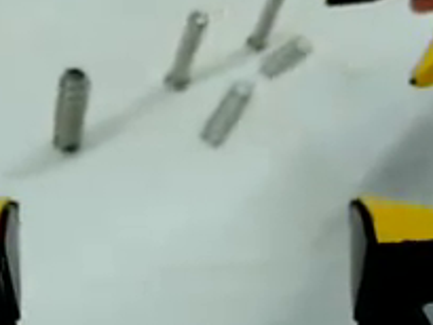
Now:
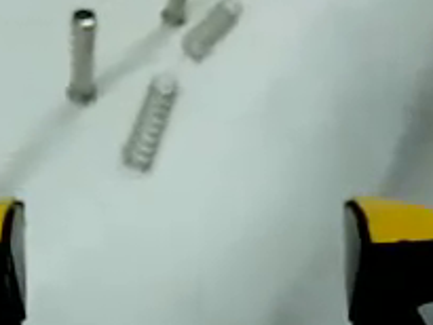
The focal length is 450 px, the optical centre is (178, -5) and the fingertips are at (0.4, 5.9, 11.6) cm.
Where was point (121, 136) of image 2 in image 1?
[202, 119]
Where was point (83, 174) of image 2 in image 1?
[166, 142]
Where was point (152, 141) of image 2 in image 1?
[225, 127]
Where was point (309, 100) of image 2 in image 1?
[351, 125]
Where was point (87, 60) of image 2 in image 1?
[190, 53]
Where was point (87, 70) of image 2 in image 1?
[187, 62]
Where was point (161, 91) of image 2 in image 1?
[239, 93]
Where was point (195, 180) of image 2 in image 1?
[253, 163]
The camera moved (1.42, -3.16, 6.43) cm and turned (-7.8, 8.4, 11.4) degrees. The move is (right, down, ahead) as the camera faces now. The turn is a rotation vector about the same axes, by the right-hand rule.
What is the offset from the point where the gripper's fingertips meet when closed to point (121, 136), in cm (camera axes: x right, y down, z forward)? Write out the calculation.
In image 1: (202, 119)
Lens distortion: small
Without the rotation = (202, 119) rotated by (7.8, -8.4, -11.4) degrees = (154, 55)
Parallax in y = 55 - 136 = -81 px
Pixels from centre = 55 - (-5) = 60 px
Depth = (focal length * move down - pixels from centre * move ahead) / parallax = (450 * (-3.16) - 60 * 6.43) / (-81) = (-1422 - 385.8) / (-81) = -1807.8 / (-81) = 22.3 cm
Right of the camera ~ -2.9 cm
Down from the camera ~ 7.3 cm
From the fingertips = (right, down, depth) - fingertips = (-2.9, 7.3, 22.3) - (0.4, 5.9, 11.6) = (-3.3, 1.4, 10.7) cm
Between the fingers? no
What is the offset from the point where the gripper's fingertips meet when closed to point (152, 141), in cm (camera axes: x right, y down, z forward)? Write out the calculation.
In image 1: (225, 127)
Lens distortion: small
Without the rotation = (225, 127) rotated by (7.8, -8.4, -11.4) degrees = (177, 57)
Parallax in y = 57 - 141 = -84 px
Pixels from centre = 57 - (-5) = 62 px
Depth = (focal length * move down - pixels from centre * move ahead) / parallax = (450 * (-3.16) - 62 * 6.43) / (-84) = (-1422 - 398.66) / (-84) = -1820.66 / (-84) = 21.7 cm
Right of the camera ~ -1.3 cm
Down from the camera ~ 7.3 cm
From the fingertips = (right, down, depth) - fingertips = (-1.3, 7.3, 21.7) - (0.4, 5.9, 11.6) = (-1.7, 1.4, 10.1) cm
Between the fingers? no
